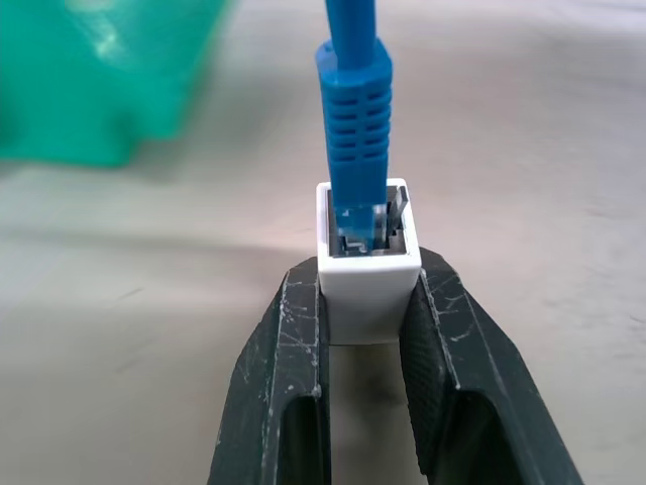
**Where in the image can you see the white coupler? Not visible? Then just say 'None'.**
(368,274)

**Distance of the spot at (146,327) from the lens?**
4.0 in

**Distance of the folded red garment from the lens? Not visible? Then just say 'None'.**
None

